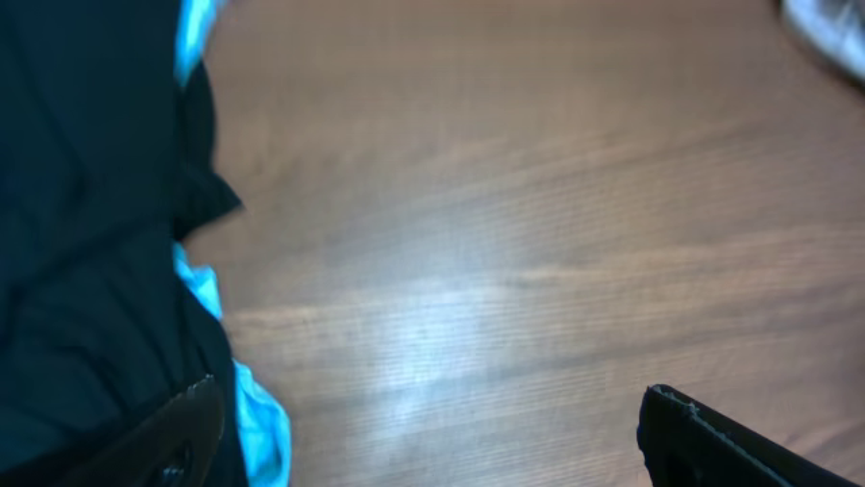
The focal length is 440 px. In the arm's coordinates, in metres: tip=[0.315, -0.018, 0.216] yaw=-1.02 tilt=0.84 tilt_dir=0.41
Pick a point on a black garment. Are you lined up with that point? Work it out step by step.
Black garment: pixel (112, 338)
Going straight down, the gripper lands at: (380, 410)
Gap right in the image ≈ -0.160 m
Gap up in the image ≈ 0.036 m
Image right, in the arm's axes = (cos(yaw), sin(yaw)) = (cos(-1.02), sin(-1.02)) = (0.523, -0.852)
Image up, in the arm's axes = (-sin(yaw), cos(yaw)) = (0.852, 0.523)
Move = gap right × image right + gap up × image up = -0.160 × (0.523, -0.852) + 0.036 × (0.852, 0.523) = (-0.053, 0.155) m
Target = tip + move = (0.315, -0.018) + (-0.053, 0.155) = (0.262, 0.137) m
Length of the move = √((-0.053)² + 0.155²) = 0.164 m
Lined up (within 0.02 m)? 0.164 ≥ 0.02, so no
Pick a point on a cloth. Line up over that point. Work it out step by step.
Cloth: pixel (262, 418)
Going straight down, the gripper lands at: (380, 410)
Gap right in the image ≈ -0.075 m
Gap up in the image ≈ -0.007 m
Image right, in the arm's axes = (cos(yaw), sin(yaw)) = (cos(-1.02), sin(-1.02)) = (0.523, -0.852)
Image up, in the arm's axes = (-sin(yaw), cos(yaw)) = (0.852, 0.523)
Move = gap right × image right + gap up × image up = -0.075 × (0.523, -0.852) + (-0.007) × (0.852, 0.523) = (-0.045, 0.060) m
Target = tip + move = (0.315, -0.018) + (-0.045, 0.060) = (0.270, 0.042) m
Length of the move = √((-0.045)² + 0.060²) = 0.075 m
Already lined up (within 0.02 m)? 0.075 ≥ 0.02, so no
